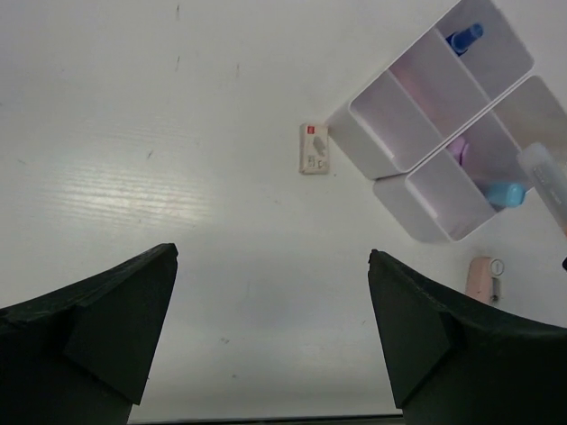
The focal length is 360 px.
What's the depth of the blue-capped tube near column 465, row 37 in this frame?
Answer:
32.3 cm.
Need depth of the white eraser near column 312, row 148 from the camera.
Answer:
39.6 cm.
How far off is the box near column 406, row 213 from whoever took this picture?
Answer:
40.5 cm.
camera to the point at column 136, row 392 distance pls
Answer:
11.2 cm.
What's the camera's distance to the point at column 486, row 232?
Answer:
47.1 cm.
